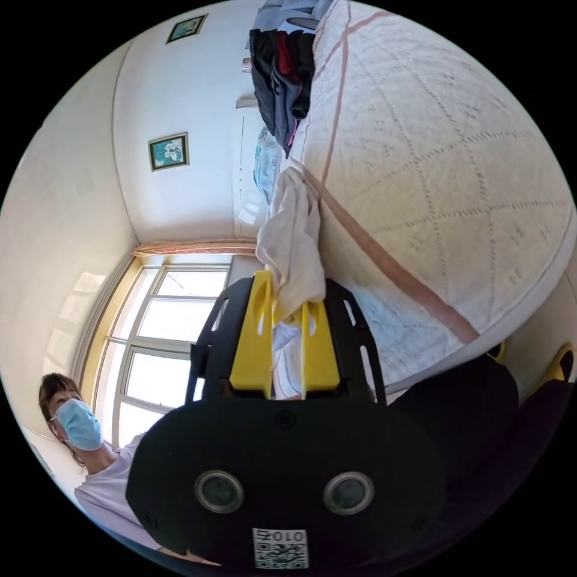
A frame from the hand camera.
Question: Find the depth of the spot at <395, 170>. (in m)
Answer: Around 0.069 meters.

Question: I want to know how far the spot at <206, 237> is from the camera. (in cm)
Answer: I'd estimate 262.5 centimeters.

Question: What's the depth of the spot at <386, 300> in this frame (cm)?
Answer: Roughly 10.9 centimeters.

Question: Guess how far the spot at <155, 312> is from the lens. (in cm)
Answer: I'd say 206.4 centimeters.

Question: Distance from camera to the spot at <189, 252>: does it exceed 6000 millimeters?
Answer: No.

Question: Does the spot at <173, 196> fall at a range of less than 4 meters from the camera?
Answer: Yes.

